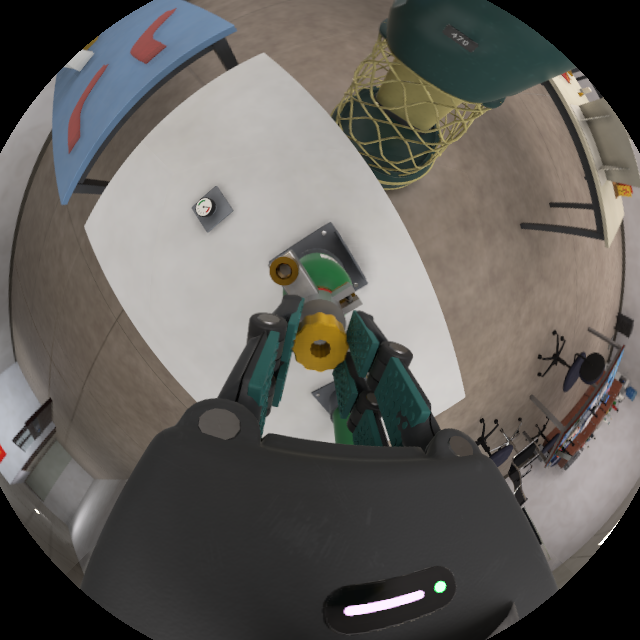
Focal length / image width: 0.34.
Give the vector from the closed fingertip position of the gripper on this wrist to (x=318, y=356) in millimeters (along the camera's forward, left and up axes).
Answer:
(5, 1, -4)

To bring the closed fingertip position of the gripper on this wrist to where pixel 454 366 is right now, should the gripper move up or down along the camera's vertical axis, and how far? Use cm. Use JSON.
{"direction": "down", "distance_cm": 10.6}

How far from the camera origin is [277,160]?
1.076 feet

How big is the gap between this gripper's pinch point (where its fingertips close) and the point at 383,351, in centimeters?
4.7

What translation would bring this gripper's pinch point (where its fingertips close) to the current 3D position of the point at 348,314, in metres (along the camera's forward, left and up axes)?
(0.313, -0.058, 0.030)

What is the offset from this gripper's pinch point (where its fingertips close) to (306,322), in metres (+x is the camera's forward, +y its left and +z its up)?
(0.000, 0.008, 0.017)

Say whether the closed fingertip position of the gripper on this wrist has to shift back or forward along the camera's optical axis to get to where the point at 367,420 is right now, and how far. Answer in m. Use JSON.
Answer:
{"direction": "back", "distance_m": 0.038}

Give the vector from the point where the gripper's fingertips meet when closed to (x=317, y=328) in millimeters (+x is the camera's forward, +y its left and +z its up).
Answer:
(-3, 1, 14)

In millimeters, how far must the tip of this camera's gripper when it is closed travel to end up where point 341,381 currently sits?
22

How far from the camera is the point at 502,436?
1.877m

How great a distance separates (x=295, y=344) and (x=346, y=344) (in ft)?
0.100

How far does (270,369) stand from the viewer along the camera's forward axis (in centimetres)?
6.0

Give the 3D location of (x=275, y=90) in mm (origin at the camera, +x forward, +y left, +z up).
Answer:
(262, 92, 475)

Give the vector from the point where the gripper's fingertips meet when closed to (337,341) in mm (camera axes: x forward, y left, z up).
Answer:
(0, -10, 6)

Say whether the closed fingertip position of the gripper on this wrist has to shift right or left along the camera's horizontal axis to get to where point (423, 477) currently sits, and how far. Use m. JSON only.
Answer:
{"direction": "right", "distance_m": 0.019}

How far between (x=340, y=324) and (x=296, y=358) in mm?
35

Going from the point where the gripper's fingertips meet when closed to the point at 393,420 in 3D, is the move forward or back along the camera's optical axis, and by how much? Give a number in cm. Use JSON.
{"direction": "back", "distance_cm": 6.0}

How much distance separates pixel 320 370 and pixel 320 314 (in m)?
0.035

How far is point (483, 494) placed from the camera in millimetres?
25

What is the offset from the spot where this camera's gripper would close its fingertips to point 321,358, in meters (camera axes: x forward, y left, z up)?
(0.004, -0.001, -0.005)
